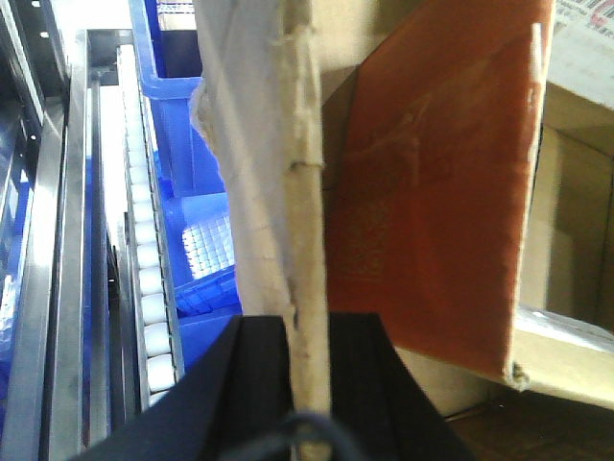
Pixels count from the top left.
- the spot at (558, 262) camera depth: 12.9 inches
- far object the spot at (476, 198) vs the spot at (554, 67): The spot at (554, 67)
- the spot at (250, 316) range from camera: 4.0 inches
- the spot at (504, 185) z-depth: 5.2 inches
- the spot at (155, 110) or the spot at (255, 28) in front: The spot at (255, 28)
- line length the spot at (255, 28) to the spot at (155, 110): 18.0 inches
